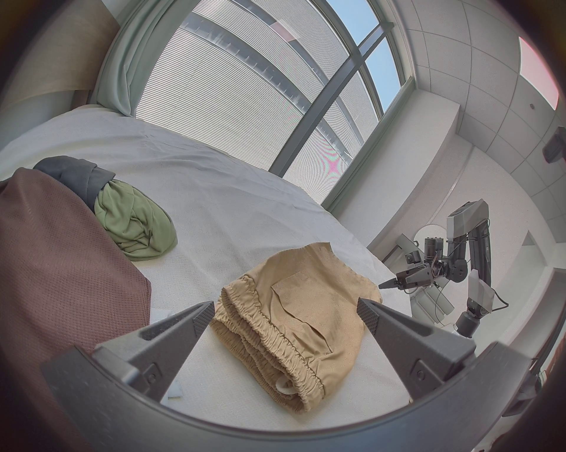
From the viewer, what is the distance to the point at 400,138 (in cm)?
162.2

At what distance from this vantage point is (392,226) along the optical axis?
2.106m

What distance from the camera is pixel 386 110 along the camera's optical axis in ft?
5.536

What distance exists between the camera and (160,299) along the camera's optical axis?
0.130 m

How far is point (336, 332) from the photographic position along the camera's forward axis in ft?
0.642

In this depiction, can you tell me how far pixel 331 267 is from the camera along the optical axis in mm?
402

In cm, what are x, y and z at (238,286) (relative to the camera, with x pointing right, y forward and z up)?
(-4.2, 13.7, -5.7)

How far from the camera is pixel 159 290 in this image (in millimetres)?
137

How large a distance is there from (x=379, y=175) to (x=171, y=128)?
7.636 feet

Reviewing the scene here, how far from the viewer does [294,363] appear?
0.362 feet

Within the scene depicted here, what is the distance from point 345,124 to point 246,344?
210.5 centimetres

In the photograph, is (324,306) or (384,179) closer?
(324,306)

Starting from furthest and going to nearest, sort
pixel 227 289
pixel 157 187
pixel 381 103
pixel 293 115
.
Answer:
pixel 381 103 > pixel 293 115 > pixel 157 187 > pixel 227 289

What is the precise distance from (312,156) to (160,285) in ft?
5.777

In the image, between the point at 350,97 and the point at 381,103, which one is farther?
the point at 381,103

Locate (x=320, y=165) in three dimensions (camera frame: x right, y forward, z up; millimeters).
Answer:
(464, 1761, 736)

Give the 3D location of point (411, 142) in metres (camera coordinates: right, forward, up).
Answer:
(1.756, 1.540, 1.151)

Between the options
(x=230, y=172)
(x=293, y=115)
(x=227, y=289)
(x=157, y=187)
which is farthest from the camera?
(x=293, y=115)

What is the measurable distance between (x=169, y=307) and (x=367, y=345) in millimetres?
353

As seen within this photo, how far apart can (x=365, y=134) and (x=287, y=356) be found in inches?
100.71

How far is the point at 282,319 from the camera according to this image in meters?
0.163

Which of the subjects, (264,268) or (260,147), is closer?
(264,268)

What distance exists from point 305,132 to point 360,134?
103.8 centimetres
